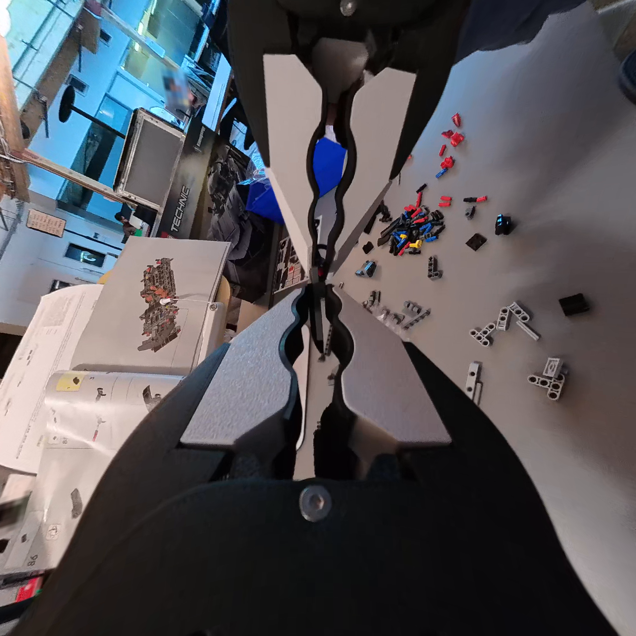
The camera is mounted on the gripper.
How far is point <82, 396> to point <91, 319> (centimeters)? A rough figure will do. About 13 centimeters
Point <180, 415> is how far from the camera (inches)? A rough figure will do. About 3 inches
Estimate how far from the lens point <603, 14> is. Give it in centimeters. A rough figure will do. About 28 centimeters
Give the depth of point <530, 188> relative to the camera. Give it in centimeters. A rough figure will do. About 29 centimeters
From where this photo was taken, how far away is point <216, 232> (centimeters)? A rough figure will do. About 62 centimeters
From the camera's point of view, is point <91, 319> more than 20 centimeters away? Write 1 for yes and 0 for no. 1
